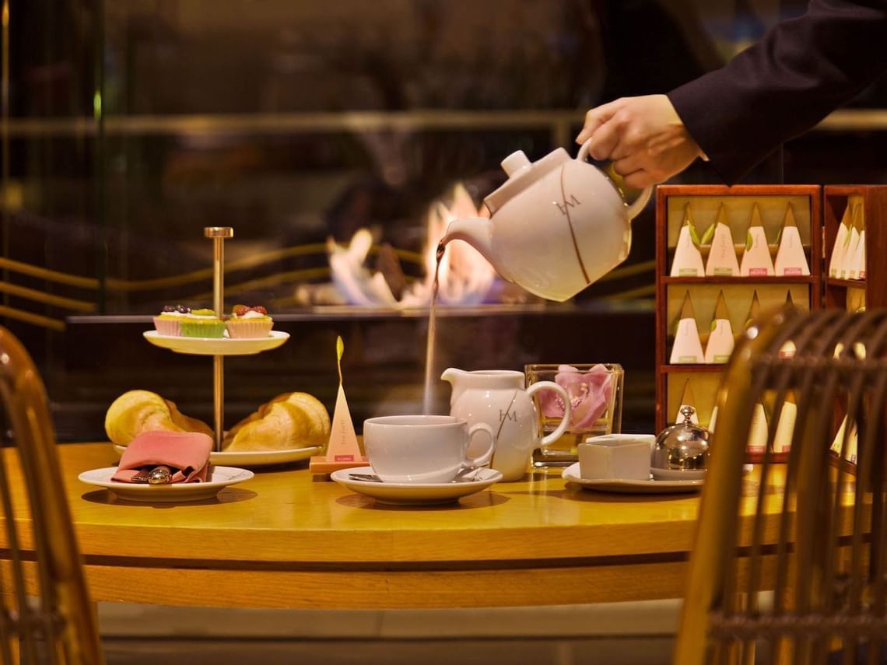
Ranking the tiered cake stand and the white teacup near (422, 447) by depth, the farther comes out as the tiered cake stand.
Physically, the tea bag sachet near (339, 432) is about 0.12 metres in length.
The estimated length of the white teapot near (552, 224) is 0.18 metres.
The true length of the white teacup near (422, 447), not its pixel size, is 0.11 metres.
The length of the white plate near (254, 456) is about 0.19 metres.
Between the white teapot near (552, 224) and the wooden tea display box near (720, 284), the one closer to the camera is the white teapot.
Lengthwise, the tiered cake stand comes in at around 0.23 metres.
